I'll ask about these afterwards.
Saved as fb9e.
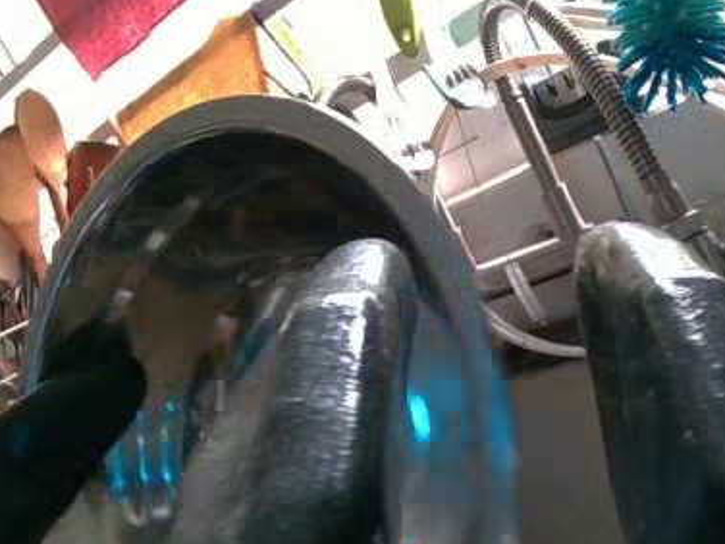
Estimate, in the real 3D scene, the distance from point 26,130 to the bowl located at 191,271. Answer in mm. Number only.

657

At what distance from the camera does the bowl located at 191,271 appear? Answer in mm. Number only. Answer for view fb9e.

196

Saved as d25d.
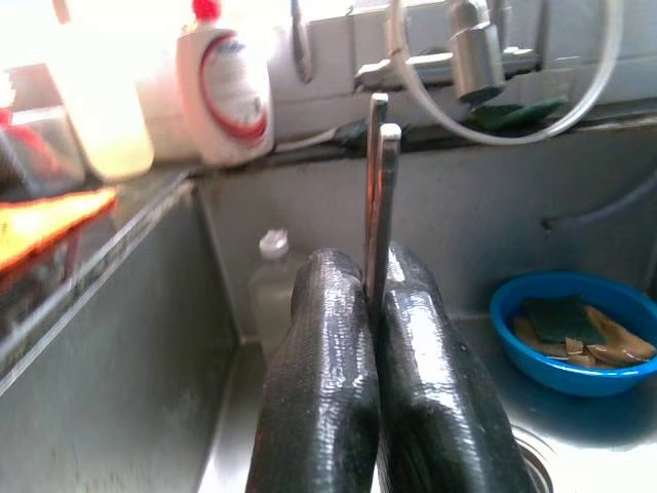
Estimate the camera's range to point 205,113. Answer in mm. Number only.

392

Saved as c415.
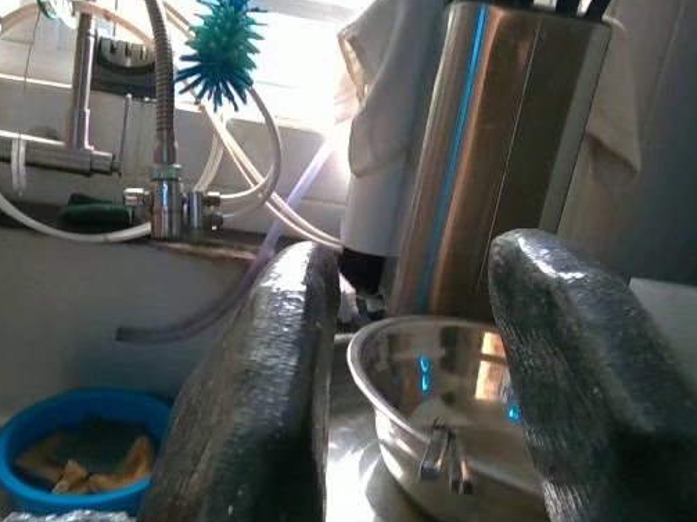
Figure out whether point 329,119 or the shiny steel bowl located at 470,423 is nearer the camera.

shiny steel bowl located at 470,423

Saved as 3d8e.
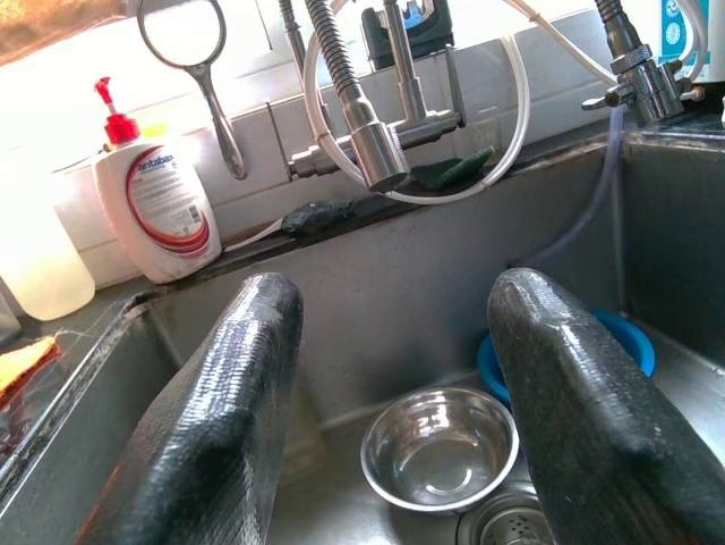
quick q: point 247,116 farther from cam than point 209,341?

yes

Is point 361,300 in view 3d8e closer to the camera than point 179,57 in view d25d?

no

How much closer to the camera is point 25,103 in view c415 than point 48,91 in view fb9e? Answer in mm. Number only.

357

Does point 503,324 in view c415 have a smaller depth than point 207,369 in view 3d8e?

no

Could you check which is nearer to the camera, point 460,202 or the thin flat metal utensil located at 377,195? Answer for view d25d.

thin flat metal utensil located at 377,195

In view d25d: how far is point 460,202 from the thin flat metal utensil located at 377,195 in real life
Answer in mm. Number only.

393

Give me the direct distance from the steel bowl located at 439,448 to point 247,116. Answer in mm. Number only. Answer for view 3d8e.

384

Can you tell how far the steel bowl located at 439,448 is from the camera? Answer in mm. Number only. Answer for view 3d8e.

443

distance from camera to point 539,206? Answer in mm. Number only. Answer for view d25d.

439

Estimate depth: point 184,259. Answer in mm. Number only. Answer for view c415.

527

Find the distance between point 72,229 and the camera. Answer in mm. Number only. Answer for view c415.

493

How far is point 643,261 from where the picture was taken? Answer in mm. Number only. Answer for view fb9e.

77

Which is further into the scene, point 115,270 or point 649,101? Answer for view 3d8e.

point 115,270

